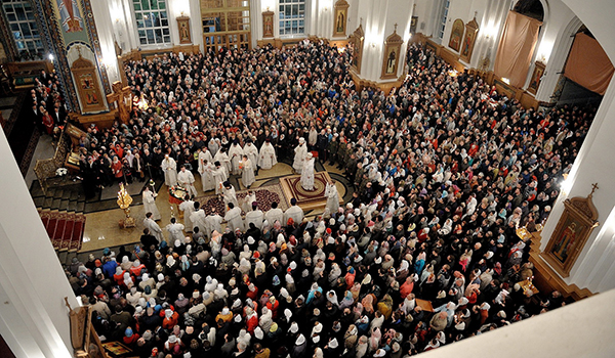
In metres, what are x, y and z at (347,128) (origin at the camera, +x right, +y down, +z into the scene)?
(1.34, -1.68, 14.12)

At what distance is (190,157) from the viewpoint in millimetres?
12836

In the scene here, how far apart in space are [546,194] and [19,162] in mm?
14824

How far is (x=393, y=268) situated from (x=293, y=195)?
4.62m

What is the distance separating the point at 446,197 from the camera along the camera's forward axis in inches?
420

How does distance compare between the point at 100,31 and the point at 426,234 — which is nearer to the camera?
the point at 426,234

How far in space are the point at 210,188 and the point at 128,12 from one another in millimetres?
11577

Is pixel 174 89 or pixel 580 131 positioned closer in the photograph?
pixel 580 131

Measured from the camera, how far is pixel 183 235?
10398mm

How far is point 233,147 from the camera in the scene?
12594 millimetres

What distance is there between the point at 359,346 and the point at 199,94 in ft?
38.2

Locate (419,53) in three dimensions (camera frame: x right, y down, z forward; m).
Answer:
(5.52, -6.17, 20.91)

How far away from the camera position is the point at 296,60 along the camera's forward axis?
63.0ft

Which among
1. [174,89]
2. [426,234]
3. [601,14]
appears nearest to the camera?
[601,14]

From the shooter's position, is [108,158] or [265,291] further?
[108,158]

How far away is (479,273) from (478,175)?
12.5 feet

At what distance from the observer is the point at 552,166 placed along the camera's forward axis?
12.2 metres

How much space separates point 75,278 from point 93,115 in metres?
7.72

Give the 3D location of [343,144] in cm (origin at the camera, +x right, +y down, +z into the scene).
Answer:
(114, -107, 1327)

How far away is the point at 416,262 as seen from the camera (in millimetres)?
8930

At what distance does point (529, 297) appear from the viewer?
8.44 m

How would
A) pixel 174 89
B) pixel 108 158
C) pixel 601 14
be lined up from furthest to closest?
pixel 174 89 → pixel 108 158 → pixel 601 14

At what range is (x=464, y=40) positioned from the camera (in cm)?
1933
